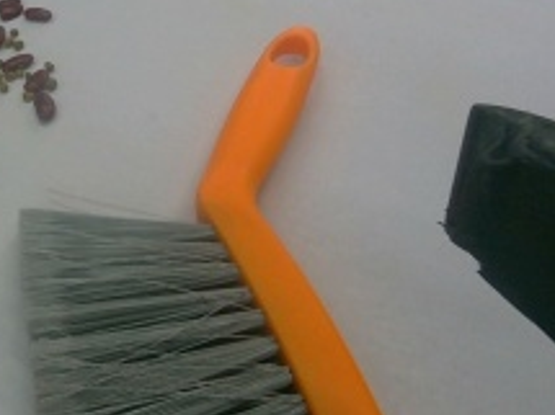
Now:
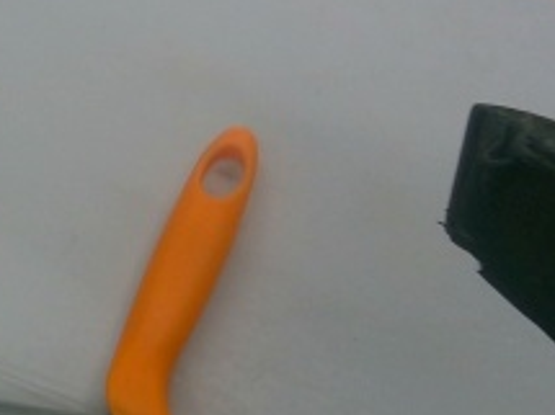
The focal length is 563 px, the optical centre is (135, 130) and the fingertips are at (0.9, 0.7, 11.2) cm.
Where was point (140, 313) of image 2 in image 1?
[225, 147]
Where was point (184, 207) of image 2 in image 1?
[259, 74]
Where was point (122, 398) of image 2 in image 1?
[216, 201]
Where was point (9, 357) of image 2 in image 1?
[98, 196]
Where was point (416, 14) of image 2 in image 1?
out of view
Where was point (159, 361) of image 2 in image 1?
[250, 176]
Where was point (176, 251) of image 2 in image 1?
[255, 101]
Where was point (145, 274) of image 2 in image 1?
[226, 124]
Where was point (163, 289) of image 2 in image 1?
[246, 128]
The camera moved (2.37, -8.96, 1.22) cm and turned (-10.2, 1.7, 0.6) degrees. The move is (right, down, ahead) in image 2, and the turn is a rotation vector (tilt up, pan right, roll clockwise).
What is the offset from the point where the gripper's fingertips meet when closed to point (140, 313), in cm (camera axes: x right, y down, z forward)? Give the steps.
Match in image 1: (225, 147)
Lens distortion: small
Corrected for the turn = (225, 147) rotated by (10.2, -1.7, -0.6) degrees = (208, 45)
Disparity in y = 45 - 313 = -268 px
Pixels from centre = 45 - 130 = -85 px
Depth = (focal length · move down - pixels from centre · move ahead) / disparity = (563 · (-8.96) - (-85) · 1.22) / (-268) = (-5044.48 - (-103.7)) / (-268) = -4940.78 / (-268) = 18.4 cm
Right of the camera = (x - centre x) · depth / focal length = (140 - 135) · 18.4 / 563 = 0.2 cm
Down from the camera = (y - centre y) · depth / focal length = (313 - 130) · 18.4 / 563 = 6.0 cm
Offset = (right, down, depth) - fingertips = (0.2, 6.0, 18.4) - (0.9, 0.7, 11.2) = (-0.7, 5.3, 7.2) cm
If I closed now, would that point be between the fingertips? no
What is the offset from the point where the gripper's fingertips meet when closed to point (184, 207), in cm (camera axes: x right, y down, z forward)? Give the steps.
Match in image 1: (259, 74)
Lens distortion: small
Corrected for the turn = (259, 74) rotated by (10.2, -1.7, -0.6) degrees = (244, -31)
Disparity in y = -31 - 207 = -238 px
Pixels from centre = -31 - 130 = -161 px
Depth = (focal length · move down - pixels from centre · move ahead) / disparity = (563 · (-8.96) - (-161) · 1.22) / (-238) = (-5044.48 - (-196.42)) / (-238) = -4848.06 / (-238) = 20.4 cm
Right of the camera = (x - centre x) · depth / focal length = (184 - 135) · 20.4 / 563 = 1.8 cm
Down from the camera = (y - centre y) · depth / focal length = (207 - 130) · 20.4 / 563 = 2.8 cm
Offset = (right, down, depth) - fingertips = (1.8, 2.8, 20.4) - (0.9, 0.7, 11.2) = (0.9, 2.1, 9.2) cm
If I closed now, would that point be between the fingertips? no
